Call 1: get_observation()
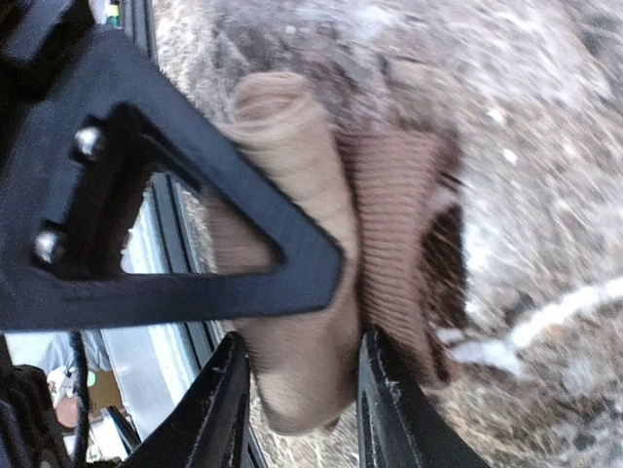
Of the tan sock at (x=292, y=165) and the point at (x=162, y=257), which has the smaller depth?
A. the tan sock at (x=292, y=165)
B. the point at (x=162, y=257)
A. the tan sock at (x=292, y=165)
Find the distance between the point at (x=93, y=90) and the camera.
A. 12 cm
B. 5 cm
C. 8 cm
B. 5 cm
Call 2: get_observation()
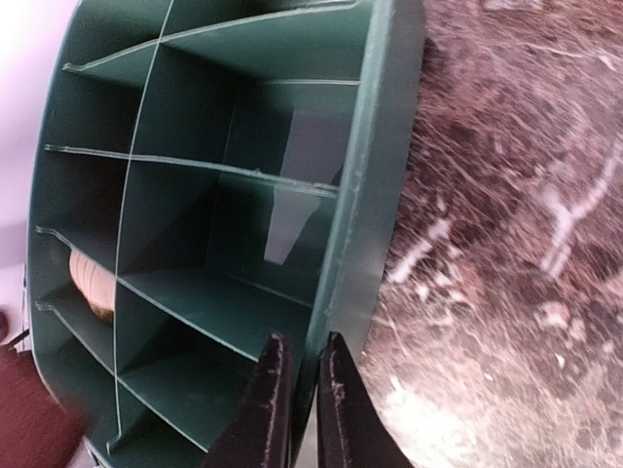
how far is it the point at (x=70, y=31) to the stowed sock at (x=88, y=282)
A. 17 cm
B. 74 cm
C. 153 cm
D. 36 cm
A. 17 cm
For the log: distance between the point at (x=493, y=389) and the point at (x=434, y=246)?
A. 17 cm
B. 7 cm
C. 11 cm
B. 7 cm
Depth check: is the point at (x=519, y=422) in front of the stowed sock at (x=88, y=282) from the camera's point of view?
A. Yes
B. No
A. Yes
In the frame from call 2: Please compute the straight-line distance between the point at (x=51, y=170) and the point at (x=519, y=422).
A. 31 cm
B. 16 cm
A. 31 cm
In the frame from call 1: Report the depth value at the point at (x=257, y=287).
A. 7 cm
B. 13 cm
A. 7 cm
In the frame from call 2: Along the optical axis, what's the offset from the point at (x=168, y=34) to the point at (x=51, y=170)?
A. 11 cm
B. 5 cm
B. 5 cm
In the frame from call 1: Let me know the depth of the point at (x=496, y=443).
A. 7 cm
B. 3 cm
A. 7 cm
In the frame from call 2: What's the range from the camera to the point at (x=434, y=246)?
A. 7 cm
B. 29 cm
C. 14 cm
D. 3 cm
C. 14 cm
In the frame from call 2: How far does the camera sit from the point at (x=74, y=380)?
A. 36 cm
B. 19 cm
B. 19 cm
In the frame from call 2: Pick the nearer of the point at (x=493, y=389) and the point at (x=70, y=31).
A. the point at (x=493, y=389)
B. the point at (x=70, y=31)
A. the point at (x=493, y=389)
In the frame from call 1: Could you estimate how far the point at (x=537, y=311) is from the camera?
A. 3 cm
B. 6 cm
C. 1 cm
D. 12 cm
B. 6 cm
